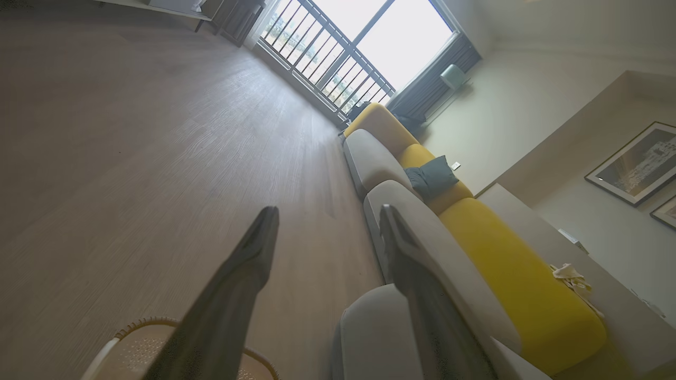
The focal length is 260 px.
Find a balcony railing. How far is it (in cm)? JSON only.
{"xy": [308, 44], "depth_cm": 309.7}
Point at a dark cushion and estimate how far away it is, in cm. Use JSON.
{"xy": [433, 178], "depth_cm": 203.2}
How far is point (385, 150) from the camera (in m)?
2.342
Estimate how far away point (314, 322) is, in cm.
81.7
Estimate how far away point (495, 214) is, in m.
1.669
